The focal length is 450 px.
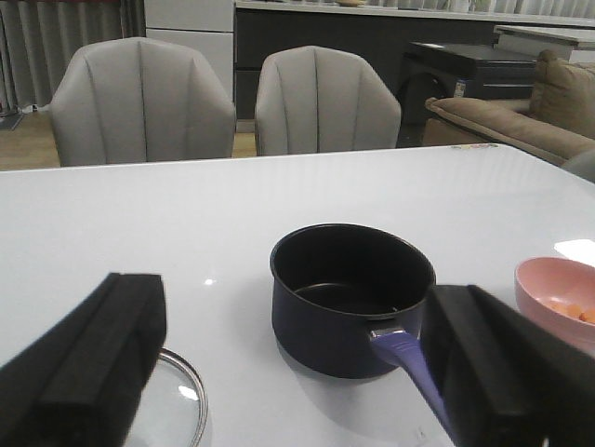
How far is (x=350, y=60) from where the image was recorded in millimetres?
1463

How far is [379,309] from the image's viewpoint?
1.769 feet

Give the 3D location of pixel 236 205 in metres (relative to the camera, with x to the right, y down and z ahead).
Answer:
(-0.104, 0.004, 0.769)

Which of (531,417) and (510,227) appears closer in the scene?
(531,417)

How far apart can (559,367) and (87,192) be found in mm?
805

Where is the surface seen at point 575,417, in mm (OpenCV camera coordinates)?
(40, 31, 66)

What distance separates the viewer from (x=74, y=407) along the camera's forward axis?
6.9 cm

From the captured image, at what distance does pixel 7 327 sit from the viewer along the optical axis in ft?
1.586

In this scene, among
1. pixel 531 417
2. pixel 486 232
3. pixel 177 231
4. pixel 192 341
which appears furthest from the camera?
pixel 486 232

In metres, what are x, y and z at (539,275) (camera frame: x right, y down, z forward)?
(0.300, 0.090, 0.571)

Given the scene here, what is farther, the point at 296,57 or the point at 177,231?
the point at 296,57

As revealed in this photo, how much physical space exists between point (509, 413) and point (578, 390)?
0.011 meters

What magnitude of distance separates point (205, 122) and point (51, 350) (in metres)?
1.292

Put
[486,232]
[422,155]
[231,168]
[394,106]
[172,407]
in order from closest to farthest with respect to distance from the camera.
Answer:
[172,407] → [486,232] → [231,168] → [422,155] → [394,106]

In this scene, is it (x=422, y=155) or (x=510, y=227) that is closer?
(x=510, y=227)

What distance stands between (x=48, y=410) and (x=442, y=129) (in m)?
1.971

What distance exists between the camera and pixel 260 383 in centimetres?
43.9

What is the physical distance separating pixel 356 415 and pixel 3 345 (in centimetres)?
35.4

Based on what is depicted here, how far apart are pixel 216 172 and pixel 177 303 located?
0.395 meters

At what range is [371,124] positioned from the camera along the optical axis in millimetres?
1455

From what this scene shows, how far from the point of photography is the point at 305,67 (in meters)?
1.434

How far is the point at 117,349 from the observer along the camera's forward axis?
0.080m

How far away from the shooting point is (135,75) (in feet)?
4.303
